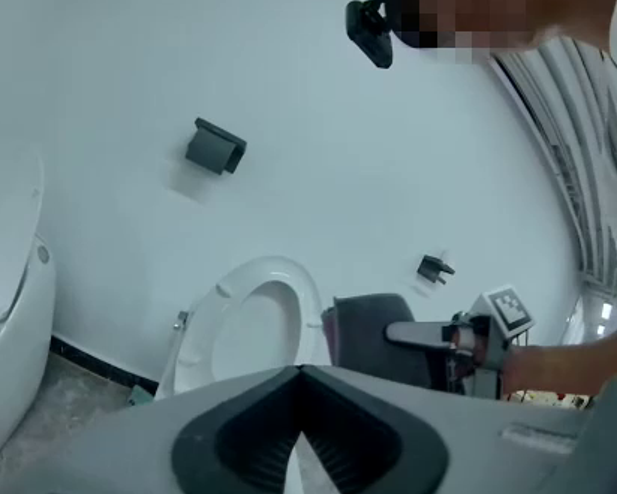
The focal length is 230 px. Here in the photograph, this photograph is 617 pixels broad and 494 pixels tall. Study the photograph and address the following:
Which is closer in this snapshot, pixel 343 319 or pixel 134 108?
pixel 343 319

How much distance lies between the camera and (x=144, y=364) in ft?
2.47

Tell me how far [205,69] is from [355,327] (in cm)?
96.5

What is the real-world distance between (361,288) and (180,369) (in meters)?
0.79

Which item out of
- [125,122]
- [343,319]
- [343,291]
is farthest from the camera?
[343,291]

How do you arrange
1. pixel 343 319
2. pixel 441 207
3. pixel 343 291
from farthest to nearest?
pixel 441 207 > pixel 343 291 > pixel 343 319

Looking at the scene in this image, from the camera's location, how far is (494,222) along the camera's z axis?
1265mm

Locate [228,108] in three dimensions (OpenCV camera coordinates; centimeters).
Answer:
(-28.5, -51.0, 72.7)

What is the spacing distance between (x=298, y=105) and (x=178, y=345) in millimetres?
900

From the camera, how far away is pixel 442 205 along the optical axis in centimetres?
108.6

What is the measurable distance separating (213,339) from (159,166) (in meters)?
0.63

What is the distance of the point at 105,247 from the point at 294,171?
0.78 metres

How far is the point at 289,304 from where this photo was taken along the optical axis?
0.59 meters

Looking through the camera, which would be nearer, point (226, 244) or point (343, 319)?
point (343, 319)

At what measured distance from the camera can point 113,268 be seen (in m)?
0.68

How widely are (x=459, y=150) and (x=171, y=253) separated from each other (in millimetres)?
1471

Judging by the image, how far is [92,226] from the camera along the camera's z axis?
0.64 m

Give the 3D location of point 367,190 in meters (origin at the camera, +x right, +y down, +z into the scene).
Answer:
(0.252, -0.239, 0.941)

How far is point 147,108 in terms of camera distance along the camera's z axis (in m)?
0.64

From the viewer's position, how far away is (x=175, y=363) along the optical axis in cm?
44.3

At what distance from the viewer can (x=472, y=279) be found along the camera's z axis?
1263 millimetres

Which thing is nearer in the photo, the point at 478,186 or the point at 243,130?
the point at 243,130

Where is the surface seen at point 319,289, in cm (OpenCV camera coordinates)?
(4.9, 18.1, 94.8)
